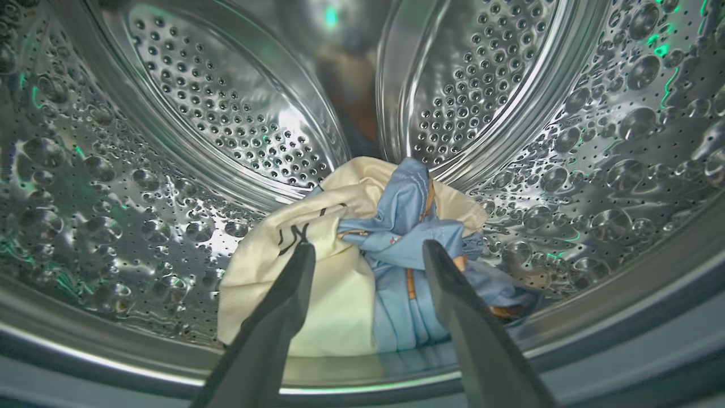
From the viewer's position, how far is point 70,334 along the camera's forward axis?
0.126m

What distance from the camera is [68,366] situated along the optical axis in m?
0.116
